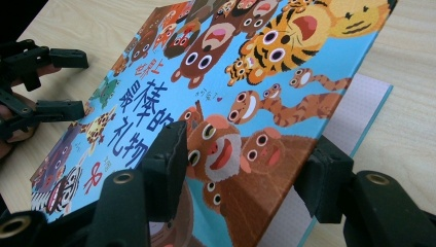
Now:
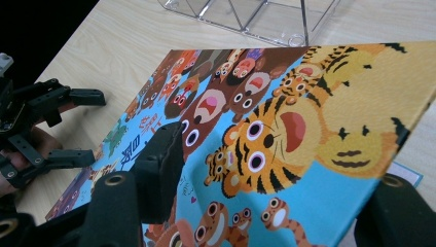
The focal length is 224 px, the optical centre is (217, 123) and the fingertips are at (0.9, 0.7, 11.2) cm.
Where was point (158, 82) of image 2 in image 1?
[148, 36]
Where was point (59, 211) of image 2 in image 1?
[47, 170]
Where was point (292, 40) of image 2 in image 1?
out of view
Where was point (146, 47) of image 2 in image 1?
[129, 10]
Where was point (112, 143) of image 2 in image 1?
[103, 97]
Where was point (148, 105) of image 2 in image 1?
[141, 56]
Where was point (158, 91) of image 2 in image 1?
[151, 42]
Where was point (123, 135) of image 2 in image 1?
[116, 87]
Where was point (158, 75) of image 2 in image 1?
[146, 31]
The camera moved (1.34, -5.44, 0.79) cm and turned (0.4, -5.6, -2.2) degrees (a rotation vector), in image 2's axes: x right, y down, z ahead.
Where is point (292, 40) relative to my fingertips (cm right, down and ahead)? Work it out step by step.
Same point in image 1: out of view, so can't triangulate
Depth by eye ≈ 21.8 cm
Right of the camera = (x − centre x) × depth / focal length = (292 − 217) × 21.8 / 224 = 7.3 cm
Down from the camera = (y − centre y) × depth / focal length = (40 − 123) × 21.8 / 224 = -8.1 cm
From the fingertips = (right, down, depth) − fingertips = (7.3, -8.1, 21.8) − (0.9, 0.7, 11.2) = (6.4, -8.8, 10.6) cm
Would the fingertips close on that exact spot? no
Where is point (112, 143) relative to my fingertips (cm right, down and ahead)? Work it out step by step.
Same point in image 1: (103, 97)
Lens distortion: small
With the camera's turn undone = (103, 97) rotated by (-0.4, 5.6, 2.2) degrees = (130, 96)
Shift in y = 96 − 143 = -47 px
Pixels from centre = 96 − 123 = -27 px
Depth = (focal length × move down − pixels from centre × move ahead) / shift = (224 × (-5.44) − (-27) × 0.79) / (-47) = (-1218.56 − (-21.33)) / (-47) = -1197.23 / (-47) = 25.5 cm
Right of the camera = (x − centre x) × depth / focal length = (112 − 217) × 25.5 / 224 = -12.0 cm
Down from the camera = (y − centre y) × depth / focal length = (143 − 123) × 25.5 / 224 = 2.3 cm
From the fingertips = (right, down, depth) − fingertips = (-12.0, 2.3, 25.5) − (0.9, 0.7, 11.2) = (-12.9, 1.6, 14.3) cm
Would the fingertips close on that exact spot? no
